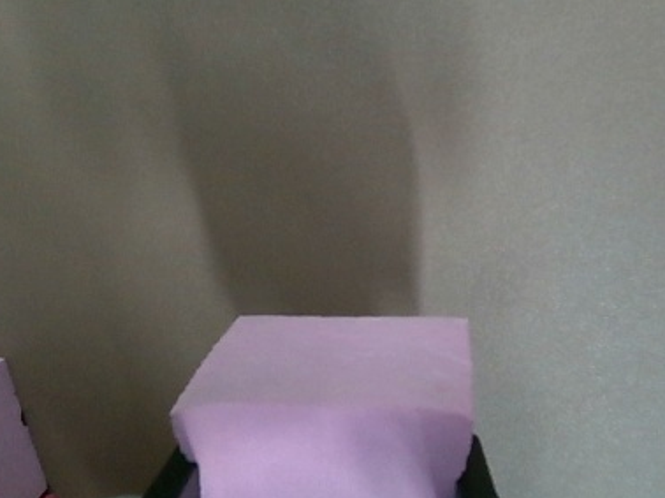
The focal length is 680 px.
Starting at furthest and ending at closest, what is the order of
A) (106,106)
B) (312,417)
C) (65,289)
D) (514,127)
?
(65,289) > (106,106) > (514,127) > (312,417)

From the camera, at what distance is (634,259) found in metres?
0.23

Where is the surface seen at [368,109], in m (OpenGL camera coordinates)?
(0.012, 0.046, -0.226)

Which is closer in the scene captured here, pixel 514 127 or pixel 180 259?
pixel 514 127

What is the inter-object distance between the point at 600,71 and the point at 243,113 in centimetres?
11.8

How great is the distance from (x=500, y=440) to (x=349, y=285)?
0.08 metres

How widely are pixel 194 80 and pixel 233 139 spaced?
24 mm

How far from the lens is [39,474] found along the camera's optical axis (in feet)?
0.96

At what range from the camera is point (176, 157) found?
0.794ft

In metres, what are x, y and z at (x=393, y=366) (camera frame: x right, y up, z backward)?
(0.014, -0.026, -0.154)

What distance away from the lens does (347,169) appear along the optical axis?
233 millimetres

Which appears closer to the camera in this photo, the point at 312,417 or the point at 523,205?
the point at 312,417

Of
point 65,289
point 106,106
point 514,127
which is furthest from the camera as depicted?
point 65,289

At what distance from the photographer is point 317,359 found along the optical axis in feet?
0.52

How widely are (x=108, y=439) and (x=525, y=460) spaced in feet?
0.54

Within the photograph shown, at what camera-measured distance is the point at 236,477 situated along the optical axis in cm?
14.2

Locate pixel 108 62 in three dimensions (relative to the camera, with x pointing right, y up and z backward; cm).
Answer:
(-7.6, 6.4, -23.6)

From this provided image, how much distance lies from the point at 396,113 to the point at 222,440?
0.13m

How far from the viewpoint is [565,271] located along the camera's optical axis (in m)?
0.23

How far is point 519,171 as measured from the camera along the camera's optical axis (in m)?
0.22

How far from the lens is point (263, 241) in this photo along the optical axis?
24.6 centimetres

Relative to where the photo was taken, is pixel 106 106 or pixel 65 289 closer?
pixel 106 106

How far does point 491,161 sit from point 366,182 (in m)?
0.04
